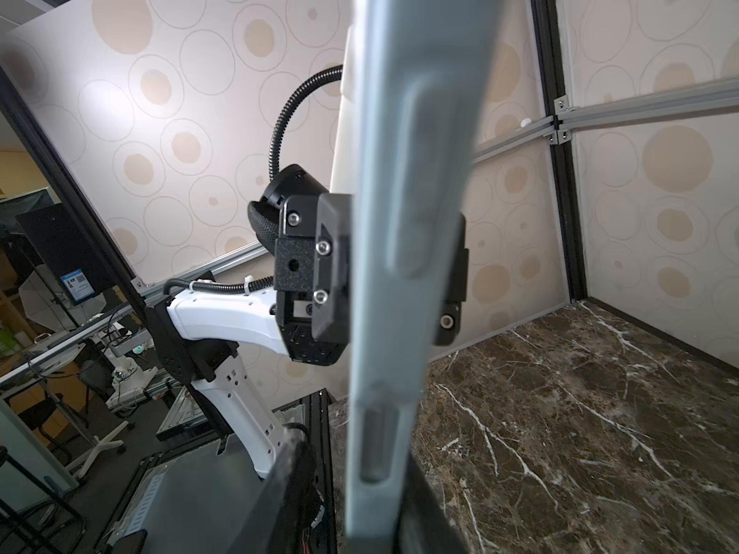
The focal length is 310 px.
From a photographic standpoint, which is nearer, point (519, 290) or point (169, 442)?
point (519, 290)

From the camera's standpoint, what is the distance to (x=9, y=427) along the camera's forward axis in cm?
177.0

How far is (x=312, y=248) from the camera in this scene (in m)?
0.16

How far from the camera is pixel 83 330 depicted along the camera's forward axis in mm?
716

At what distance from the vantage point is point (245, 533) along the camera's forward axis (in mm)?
59

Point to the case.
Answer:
[409, 239]

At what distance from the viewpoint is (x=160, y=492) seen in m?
0.73

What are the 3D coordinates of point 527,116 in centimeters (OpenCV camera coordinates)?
(35.3, -34.0, 73.3)

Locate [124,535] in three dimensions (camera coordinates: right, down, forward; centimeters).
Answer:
(-54.8, 53.9, 64.7)

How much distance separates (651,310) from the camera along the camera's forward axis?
71.4 cm

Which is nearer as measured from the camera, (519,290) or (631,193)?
(631,193)

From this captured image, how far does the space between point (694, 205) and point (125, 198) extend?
106.2 centimetres

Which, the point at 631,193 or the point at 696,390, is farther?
the point at 631,193

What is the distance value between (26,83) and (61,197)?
0.642 feet

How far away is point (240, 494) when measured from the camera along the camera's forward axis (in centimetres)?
65.7

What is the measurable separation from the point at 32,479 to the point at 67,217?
84.40 inches

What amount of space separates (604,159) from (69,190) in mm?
1094

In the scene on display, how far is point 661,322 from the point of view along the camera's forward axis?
27.68 inches
